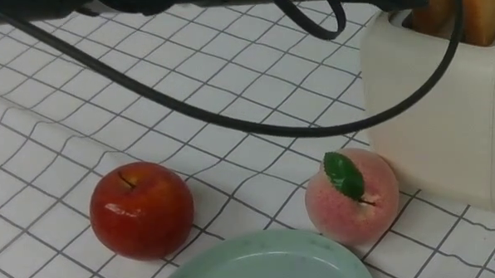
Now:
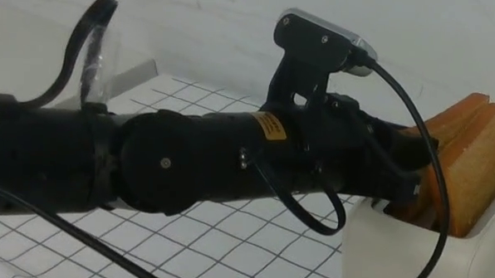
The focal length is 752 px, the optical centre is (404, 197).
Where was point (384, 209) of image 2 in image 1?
[402, 23]
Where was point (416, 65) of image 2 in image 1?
out of view
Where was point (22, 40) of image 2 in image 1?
out of view
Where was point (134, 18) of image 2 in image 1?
out of view
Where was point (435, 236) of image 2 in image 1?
[458, 45]
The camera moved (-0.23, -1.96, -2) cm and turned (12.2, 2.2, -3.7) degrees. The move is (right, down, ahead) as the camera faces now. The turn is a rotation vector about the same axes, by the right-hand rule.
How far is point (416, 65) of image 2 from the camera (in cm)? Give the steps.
Match in image 1: out of view, so can't triangulate
Depth ≈ 93.1 cm
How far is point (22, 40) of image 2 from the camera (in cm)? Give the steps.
Match in image 1: out of view, so can't triangulate
Depth ≈ 134.7 cm
